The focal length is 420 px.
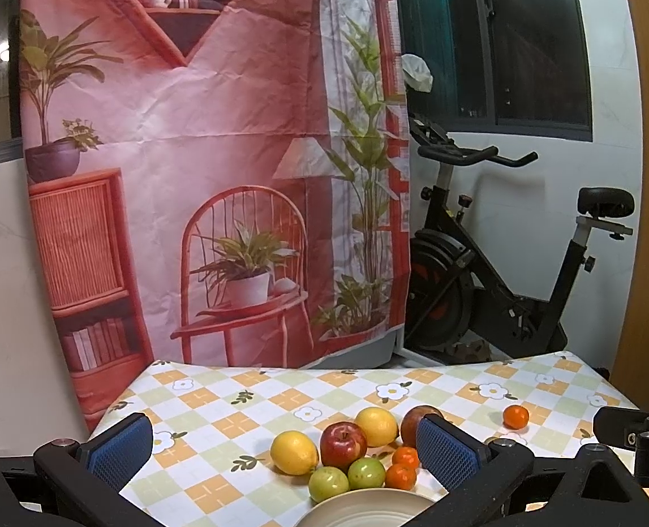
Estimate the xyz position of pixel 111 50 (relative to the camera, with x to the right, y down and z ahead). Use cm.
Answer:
(-46.7, -51.0, 79.6)

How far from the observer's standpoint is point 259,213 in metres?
1.154

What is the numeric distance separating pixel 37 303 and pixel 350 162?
1052 mm

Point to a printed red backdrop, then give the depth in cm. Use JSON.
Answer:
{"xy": [211, 163], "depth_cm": 102.7}

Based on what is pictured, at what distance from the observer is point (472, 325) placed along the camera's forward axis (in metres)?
1.621

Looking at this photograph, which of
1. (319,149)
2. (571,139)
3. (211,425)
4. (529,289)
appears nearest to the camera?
(211,425)

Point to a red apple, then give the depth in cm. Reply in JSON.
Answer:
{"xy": [344, 443], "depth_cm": 48.3}

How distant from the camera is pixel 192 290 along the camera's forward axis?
41.36 inches

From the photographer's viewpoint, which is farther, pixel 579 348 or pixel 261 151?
pixel 579 348

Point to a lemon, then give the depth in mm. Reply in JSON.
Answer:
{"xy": [295, 452], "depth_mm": 481}

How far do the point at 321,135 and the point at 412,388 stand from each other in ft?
2.734

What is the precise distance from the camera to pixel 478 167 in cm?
173.2

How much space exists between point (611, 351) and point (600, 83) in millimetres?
1031

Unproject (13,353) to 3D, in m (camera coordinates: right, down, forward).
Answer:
(-0.893, 0.235, 0.960)

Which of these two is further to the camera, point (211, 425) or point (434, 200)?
point (434, 200)

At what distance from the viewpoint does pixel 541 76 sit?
4.898 ft

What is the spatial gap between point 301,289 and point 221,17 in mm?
833

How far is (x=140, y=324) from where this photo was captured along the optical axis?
0.953 metres

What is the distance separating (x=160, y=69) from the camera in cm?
88.9

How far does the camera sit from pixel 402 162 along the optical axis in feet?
4.997
